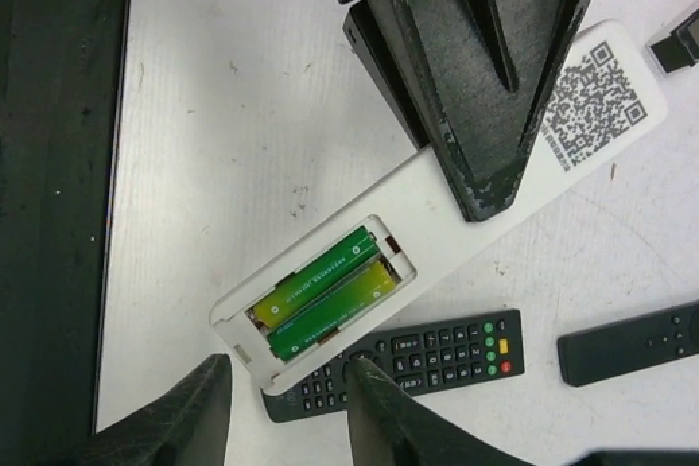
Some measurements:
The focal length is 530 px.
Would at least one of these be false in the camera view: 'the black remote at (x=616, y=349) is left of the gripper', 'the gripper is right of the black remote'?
yes
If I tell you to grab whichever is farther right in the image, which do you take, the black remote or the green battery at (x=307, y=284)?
the black remote
